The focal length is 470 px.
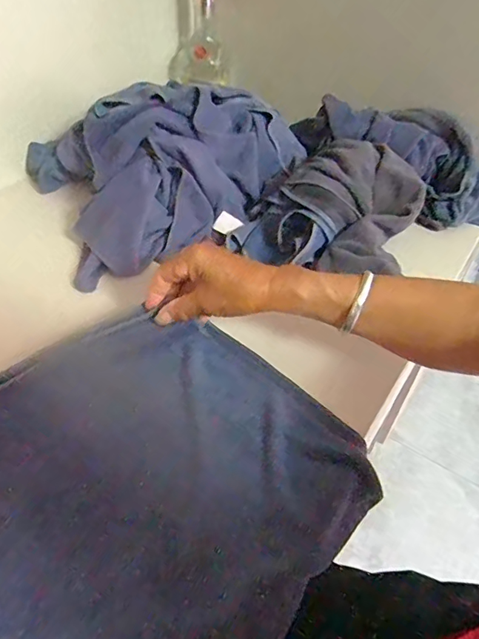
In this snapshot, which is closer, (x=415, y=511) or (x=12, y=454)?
(x=12, y=454)

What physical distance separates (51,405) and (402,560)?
96.7cm

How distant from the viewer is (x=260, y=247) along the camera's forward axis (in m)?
0.559

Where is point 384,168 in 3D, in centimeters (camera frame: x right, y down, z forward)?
(17.4, -18.1, 55.9)

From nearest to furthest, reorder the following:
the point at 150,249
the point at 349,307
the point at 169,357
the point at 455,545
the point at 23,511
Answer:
1. the point at 23,511
2. the point at 349,307
3. the point at 169,357
4. the point at 150,249
5. the point at 455,545

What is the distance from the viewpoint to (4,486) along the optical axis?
34.7 centimetres

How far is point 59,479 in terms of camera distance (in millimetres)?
361

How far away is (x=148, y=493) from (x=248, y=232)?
0.324 m

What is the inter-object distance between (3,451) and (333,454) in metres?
0.261

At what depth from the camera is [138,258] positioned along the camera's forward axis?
1.737ft

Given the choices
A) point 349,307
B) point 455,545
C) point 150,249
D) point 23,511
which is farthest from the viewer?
point 455,545

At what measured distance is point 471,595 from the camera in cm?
49.0

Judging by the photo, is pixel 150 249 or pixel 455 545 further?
pixel 455 545

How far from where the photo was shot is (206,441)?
0.390 m

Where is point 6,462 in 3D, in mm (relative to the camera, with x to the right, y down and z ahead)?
(-179, 110, 358)

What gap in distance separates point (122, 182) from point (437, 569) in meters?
1.050

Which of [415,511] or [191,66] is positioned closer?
[191,66]

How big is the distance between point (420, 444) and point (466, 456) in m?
0.120

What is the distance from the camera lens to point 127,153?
1.781 feet

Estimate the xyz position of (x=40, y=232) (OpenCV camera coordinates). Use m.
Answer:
(-0.248, -0.108, 0.580)

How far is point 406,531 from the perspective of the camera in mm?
1106

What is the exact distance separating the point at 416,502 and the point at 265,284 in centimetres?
99.1

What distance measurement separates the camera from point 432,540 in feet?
3.579
